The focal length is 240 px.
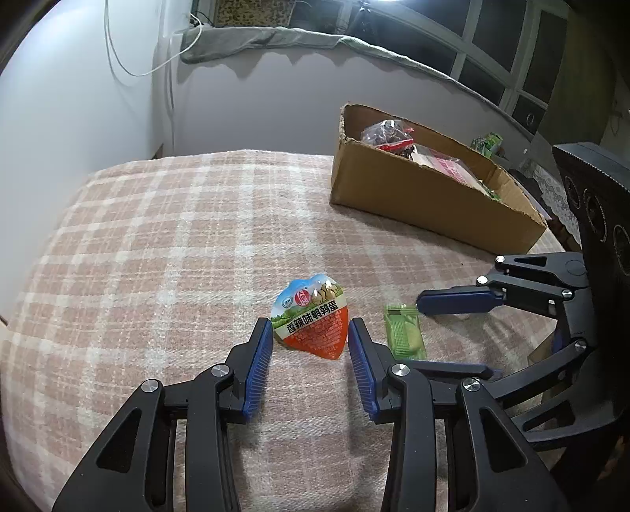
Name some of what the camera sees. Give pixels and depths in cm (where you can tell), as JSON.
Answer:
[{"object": "plaid cloth", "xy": [177, 256], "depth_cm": 15.0}, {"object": "grey cloth", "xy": [244, 41]}, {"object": "cardboard box", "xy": [425, 204], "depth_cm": 19.3}]

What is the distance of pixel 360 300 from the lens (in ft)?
0.502

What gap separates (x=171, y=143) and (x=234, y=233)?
0.603 m

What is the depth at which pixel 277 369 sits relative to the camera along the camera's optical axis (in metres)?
0.114

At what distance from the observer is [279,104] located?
0.554m

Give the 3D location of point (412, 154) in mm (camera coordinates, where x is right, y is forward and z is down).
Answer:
(109, 224, -115)

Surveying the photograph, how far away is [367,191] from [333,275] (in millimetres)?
83

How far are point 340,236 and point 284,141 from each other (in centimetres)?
57.2

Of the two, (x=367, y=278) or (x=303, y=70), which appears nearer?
(x=367, y=278)

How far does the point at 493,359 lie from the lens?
13.3cm

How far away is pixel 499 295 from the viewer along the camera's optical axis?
4.52 inches

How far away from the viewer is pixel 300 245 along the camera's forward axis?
175 mm

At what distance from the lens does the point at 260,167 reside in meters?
0.238

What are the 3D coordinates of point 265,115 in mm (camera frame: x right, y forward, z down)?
(-125, 570, -403)

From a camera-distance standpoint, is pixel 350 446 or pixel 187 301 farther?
pixel 187 301

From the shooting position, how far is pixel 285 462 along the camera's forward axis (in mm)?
83

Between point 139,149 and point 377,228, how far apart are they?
52.3 cm

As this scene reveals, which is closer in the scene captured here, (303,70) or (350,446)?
(350,446)
